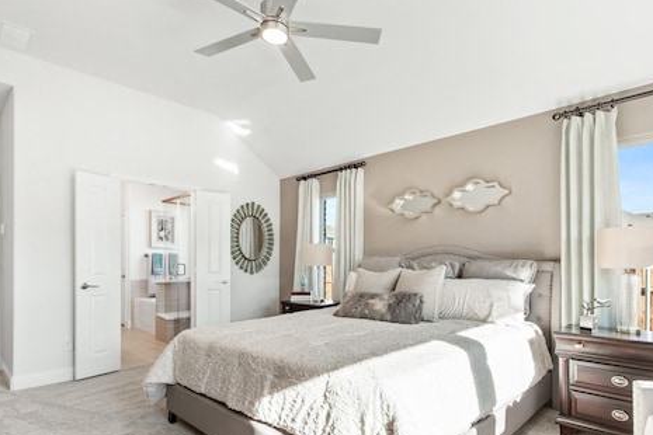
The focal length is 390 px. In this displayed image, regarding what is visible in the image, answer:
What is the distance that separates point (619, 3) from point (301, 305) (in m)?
3.78

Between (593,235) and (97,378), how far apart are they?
15.5 ft

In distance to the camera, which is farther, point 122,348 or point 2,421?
point 122,348

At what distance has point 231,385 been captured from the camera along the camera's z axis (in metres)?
2.20

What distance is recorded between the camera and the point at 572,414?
234cm

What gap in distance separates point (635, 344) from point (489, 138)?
2137mm

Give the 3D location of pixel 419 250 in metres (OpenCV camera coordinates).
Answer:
(1.00, 0.36, 4.03)

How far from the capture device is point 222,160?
5374 millimetres

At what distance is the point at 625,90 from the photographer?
286cm

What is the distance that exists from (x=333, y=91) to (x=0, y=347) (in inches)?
179

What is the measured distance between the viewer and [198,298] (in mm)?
4889

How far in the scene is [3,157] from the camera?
4.46 meters

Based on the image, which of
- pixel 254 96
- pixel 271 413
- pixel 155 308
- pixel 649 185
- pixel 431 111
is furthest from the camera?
pixel 155 308

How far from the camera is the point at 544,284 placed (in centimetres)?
301

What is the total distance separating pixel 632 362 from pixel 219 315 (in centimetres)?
436

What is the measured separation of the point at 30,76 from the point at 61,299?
2.15 metres

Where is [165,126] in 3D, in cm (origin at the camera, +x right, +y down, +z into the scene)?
(-190, -105, 486)

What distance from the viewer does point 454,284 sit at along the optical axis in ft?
10.2

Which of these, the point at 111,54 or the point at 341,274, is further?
the point at 341,274

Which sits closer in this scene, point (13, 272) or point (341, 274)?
point (13, 272)

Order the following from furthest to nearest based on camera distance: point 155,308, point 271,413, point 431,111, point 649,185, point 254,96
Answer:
point 155,308
point 254,96
point 431,111
point 649,185
point 271,413

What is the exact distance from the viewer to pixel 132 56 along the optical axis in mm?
3890

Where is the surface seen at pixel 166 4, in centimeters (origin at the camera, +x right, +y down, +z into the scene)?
(-116, -155, 310)
